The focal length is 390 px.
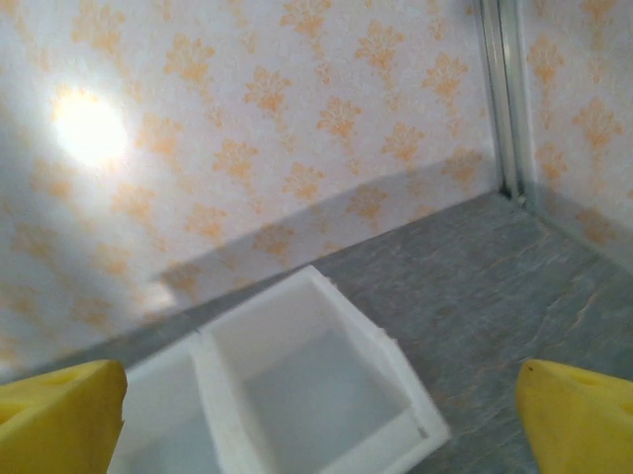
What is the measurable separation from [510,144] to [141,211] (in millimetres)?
495

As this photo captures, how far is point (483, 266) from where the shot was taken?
409 mm

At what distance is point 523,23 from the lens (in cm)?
42.8

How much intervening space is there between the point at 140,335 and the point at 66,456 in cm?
49.9

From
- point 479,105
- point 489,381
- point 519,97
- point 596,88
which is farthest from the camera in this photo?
point 479,105

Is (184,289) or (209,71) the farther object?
(184,289)

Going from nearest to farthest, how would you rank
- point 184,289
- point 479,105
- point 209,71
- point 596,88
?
point 596,88, point 209,71, point 479,105, point 184,289

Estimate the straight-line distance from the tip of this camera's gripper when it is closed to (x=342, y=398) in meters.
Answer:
0.255

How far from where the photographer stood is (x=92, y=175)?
0.473 metres

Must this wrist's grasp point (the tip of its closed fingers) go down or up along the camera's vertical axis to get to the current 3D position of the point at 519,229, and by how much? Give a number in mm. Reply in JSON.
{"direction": "up", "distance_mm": 40}

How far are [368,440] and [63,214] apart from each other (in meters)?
0.460

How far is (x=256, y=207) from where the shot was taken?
52.5 cm

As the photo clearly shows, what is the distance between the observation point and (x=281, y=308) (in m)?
0.355

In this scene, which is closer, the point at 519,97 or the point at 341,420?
the point at 341,420

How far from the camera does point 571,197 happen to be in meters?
0.469

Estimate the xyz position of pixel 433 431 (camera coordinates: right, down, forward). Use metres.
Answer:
(0.072, 0.126, 0.245)

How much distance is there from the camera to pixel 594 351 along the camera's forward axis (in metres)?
0.289

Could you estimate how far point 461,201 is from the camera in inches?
22.33

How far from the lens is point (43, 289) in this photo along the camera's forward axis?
1.724 feet

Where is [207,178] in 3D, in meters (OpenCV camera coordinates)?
(-0.146, -0.072, 0.498)

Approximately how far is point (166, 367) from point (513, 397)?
279mm

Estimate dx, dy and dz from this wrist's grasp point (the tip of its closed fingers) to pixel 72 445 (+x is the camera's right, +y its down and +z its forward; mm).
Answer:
(-49, 6, -19)

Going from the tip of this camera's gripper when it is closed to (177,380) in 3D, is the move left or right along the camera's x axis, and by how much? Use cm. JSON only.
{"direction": "left", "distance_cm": 12.6}

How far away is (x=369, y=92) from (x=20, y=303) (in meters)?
0.551

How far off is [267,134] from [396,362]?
334 millimetres

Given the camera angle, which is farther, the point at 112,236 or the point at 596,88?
the point at 112,236

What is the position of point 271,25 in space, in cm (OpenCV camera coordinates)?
(-5.5, -23.6, 43.4)
